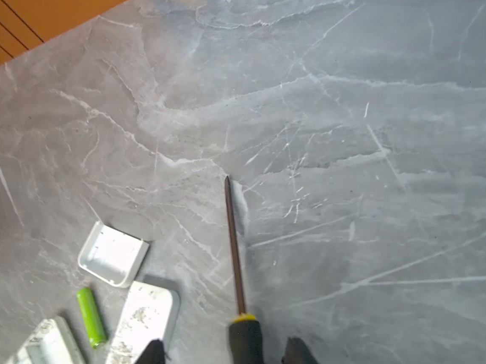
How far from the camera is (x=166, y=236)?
21.4 cm

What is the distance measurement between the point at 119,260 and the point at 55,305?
6.6 centimetres

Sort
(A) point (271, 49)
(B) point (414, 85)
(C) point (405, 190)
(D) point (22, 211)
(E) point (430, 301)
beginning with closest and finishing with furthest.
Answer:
(E) point (430, 301), (C) point (405, 190), (B) point (414, 85), (A) point (271, 49), (D) point (22, 211)

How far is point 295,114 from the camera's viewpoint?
0.225 metres

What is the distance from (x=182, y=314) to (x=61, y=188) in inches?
7.53

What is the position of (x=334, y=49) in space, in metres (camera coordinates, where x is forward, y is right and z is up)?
(0.241, 0.074, 0.101)

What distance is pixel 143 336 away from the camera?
0.174 meters

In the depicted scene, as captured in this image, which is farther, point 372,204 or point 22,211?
point 22,211

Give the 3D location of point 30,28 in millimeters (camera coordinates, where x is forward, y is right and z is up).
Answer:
(442, -342, 231)

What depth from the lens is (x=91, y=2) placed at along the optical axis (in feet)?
1.368

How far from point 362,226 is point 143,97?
0.796 feet

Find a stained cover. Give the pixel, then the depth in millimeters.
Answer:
(142,326), 177 millimeters

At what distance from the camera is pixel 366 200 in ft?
0.587

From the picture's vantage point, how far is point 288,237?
18.4cm

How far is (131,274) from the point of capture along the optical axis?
0.205m

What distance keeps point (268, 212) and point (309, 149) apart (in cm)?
5.2

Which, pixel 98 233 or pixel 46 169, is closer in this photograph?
pixel 98 233

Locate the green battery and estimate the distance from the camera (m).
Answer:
(92, 317), 0.196 m

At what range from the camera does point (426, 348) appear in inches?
5.48
